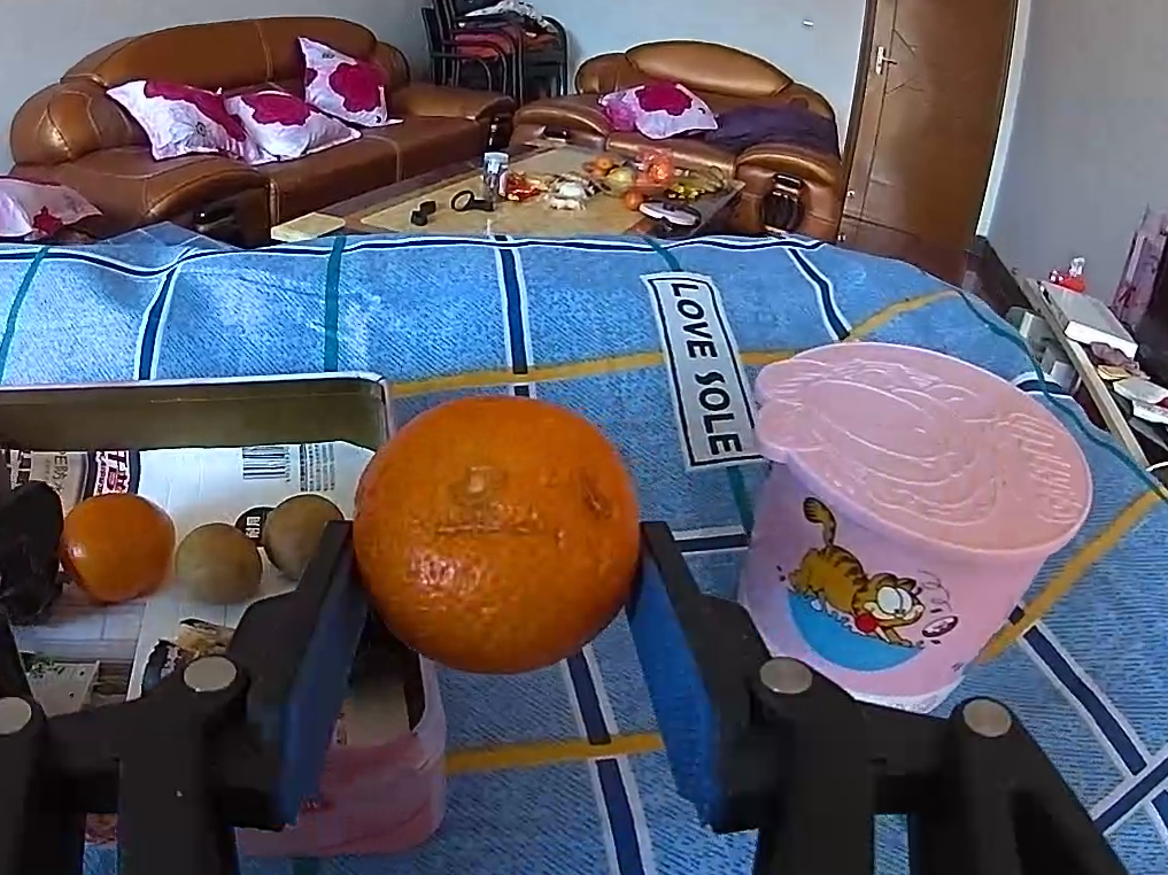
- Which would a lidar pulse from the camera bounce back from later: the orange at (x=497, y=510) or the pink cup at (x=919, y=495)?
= the pink cup
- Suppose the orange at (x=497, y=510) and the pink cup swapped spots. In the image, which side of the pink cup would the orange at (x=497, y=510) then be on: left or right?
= right
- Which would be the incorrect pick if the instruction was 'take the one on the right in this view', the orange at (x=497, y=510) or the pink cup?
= the orange
